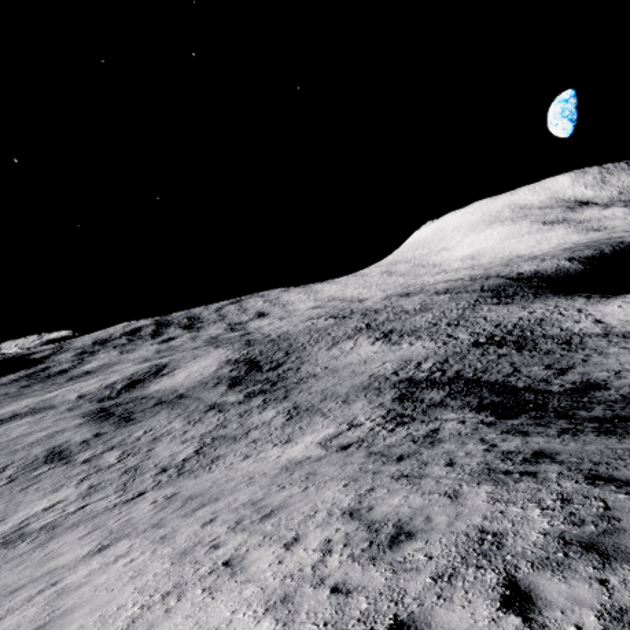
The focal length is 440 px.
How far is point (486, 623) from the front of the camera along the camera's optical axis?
351 centimetres

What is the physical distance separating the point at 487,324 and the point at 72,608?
48.3 metres

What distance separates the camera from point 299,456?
16478 mm

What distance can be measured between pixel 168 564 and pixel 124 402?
49162 mm

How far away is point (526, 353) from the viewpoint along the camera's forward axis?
33.5 m

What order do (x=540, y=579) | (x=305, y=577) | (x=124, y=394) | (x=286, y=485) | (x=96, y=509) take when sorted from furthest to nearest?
(x=124, y=394)
(x=96, y=509)
(x=286, y=485)
(x=305, y=577)
(x=540, y=579)

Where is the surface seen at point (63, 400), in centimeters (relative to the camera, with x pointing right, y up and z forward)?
(-3614, -1266, 6688)

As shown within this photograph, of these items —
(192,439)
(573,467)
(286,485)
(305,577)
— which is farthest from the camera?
(192,439)

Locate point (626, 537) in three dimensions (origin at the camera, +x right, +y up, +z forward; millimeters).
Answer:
(3232, -2322, 4244)

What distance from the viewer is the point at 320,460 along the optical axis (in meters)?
14.9

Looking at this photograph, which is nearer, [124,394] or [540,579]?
[540,579]

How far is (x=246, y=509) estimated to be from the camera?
10.5m

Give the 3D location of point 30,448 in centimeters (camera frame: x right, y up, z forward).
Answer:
(-2333, -1120, 3829)

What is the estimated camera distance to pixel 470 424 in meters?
14.9

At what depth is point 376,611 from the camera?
4.19m

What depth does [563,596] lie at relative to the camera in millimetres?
3587

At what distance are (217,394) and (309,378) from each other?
32.3 ft

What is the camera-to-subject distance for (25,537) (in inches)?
642

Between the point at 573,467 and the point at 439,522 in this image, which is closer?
the point at 439,522

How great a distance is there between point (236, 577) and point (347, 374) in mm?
34943

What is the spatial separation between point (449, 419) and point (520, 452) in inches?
336

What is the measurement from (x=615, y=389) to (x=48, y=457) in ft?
119

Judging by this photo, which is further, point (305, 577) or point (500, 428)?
point (500, 428)
